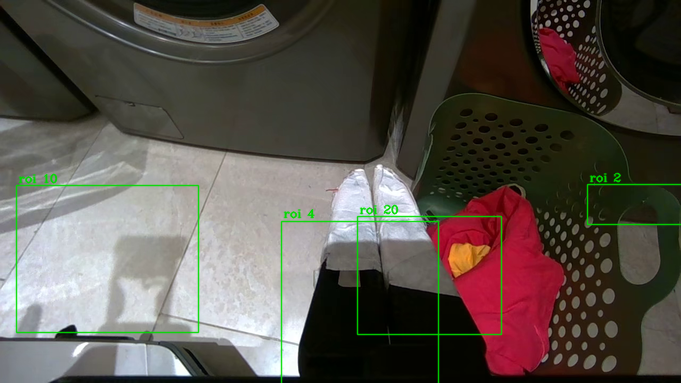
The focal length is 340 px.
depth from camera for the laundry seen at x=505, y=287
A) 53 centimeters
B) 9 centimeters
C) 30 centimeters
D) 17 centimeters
A)
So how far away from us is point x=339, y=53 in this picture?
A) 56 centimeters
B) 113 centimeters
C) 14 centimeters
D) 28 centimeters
A)
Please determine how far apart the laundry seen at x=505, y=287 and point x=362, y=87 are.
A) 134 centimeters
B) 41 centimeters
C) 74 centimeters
B)
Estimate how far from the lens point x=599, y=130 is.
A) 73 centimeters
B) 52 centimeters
B)
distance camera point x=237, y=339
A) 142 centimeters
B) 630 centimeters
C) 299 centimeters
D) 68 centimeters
D)
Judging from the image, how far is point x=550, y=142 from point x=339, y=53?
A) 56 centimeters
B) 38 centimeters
B)
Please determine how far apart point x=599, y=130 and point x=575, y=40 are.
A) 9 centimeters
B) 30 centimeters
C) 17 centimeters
C)
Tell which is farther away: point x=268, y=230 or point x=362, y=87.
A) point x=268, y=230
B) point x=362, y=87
A)
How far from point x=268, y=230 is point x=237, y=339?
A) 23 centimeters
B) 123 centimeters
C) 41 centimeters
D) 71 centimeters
A)
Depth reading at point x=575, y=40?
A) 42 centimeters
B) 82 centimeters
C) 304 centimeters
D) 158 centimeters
A)
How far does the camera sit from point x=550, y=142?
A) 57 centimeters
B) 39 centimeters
A)
